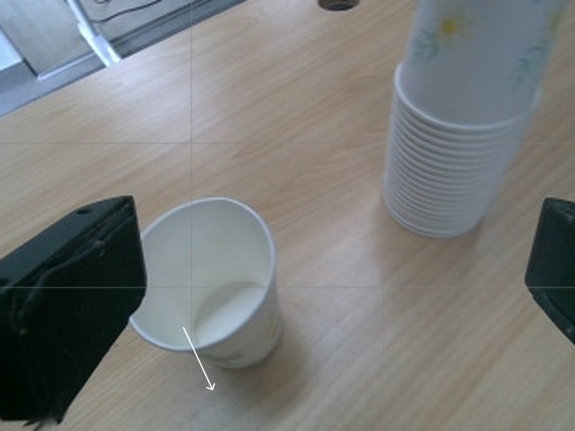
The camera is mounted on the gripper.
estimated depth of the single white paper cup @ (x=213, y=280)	256 millimeters
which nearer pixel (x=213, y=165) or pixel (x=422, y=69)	Pixel (x=422, y=69)
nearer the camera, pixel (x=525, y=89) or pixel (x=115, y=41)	Pixel (x=525, y=89)
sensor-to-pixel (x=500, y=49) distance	150 millimeters
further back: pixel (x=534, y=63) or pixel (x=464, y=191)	Pixel (x=464, y=191)
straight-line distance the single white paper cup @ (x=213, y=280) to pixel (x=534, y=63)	210 millimeters
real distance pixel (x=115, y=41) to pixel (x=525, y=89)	1917 millimeters
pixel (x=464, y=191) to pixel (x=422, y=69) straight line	77 millimeters
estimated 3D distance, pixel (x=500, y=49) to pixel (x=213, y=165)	228 millimeters
